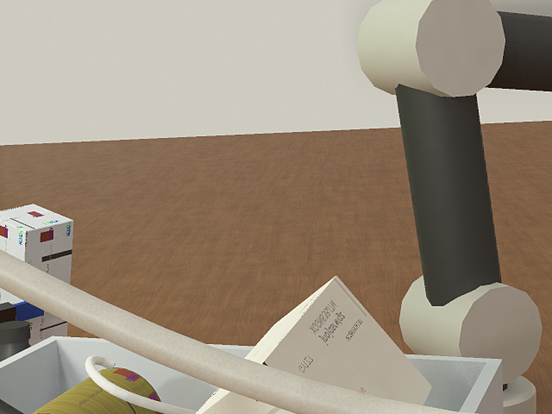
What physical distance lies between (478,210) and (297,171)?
251.3 cm

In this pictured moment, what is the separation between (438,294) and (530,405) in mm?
156

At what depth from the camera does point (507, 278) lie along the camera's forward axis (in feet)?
6.175

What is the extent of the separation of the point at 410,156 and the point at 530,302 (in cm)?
20.2

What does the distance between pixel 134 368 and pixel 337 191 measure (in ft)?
7.127

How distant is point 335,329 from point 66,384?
338 millimetres

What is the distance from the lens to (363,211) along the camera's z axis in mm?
2699

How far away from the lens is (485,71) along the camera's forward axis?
3.597ft

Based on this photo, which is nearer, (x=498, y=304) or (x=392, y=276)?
(x=498, y=304)

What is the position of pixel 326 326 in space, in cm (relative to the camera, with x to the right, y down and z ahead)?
(3.3, 7.9, 71.9)

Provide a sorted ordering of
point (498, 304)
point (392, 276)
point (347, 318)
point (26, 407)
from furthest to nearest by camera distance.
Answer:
1. point (392, 276)
2. point (498, 304)
3. point (26, 407)
4. point (347, 318)

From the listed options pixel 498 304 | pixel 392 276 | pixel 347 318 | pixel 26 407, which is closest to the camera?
pixel 347 318

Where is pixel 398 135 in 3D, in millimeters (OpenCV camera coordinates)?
(539, -314, 4793)

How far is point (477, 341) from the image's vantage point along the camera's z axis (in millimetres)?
1130

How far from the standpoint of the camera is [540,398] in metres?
1.252

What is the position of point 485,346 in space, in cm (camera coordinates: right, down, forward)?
(21.9, 14.6, 113.5)

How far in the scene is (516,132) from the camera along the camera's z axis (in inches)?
183.96

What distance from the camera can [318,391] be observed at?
1.021 ft

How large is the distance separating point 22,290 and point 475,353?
0.856 m

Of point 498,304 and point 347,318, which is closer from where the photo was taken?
point 347,318

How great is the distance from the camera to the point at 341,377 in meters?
0.693

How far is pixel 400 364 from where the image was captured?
76.1 centimetres

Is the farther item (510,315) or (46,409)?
(510,315)
